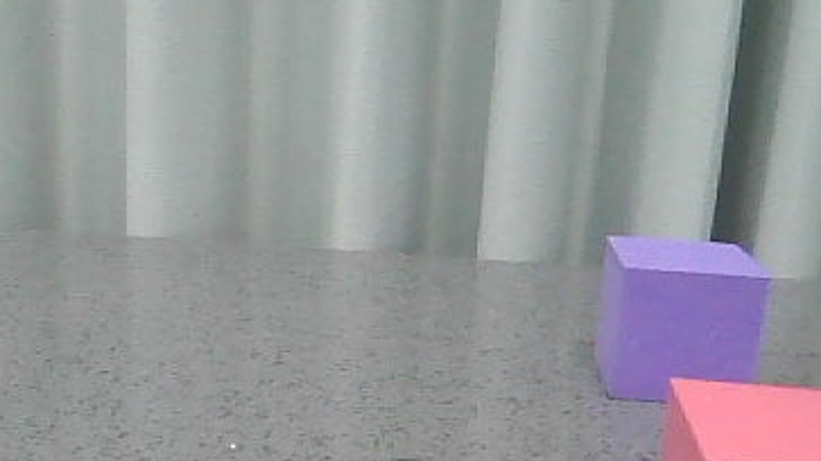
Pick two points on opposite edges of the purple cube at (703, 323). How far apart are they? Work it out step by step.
Actual size ≈ 6.7 cm
Endpoints: (601, 313), (761, 329)
Size in the image = √((761 − 601)² + (329 − 313)²) = 161 px
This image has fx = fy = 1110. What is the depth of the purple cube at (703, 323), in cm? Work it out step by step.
Depth = focal length × actual size ÷ size in the image = 1110 × 6.7 ÷ 161 = 46.2 cm
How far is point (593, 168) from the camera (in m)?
0.729
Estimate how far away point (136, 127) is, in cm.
71.1
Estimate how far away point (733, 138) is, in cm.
71.9
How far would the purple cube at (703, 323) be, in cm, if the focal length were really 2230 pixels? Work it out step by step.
Depth = focal length × actual size ÷ size in the image = 2230 × 6.7 ÷ 161 = 92.8 cm
